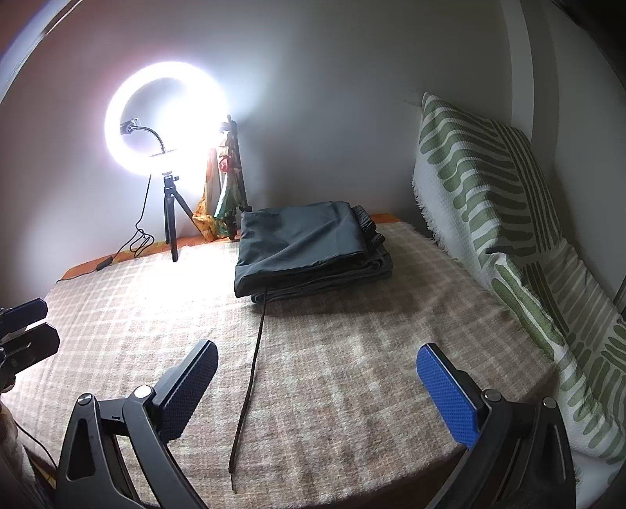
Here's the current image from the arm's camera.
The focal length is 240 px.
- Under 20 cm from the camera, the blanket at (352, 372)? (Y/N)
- N
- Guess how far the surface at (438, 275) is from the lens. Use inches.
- 18 in
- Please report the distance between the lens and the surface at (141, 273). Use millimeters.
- 456 mm
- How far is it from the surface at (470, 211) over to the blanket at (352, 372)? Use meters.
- 0.46 m
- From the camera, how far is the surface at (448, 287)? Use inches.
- 16 in
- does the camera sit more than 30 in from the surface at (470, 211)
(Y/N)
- N
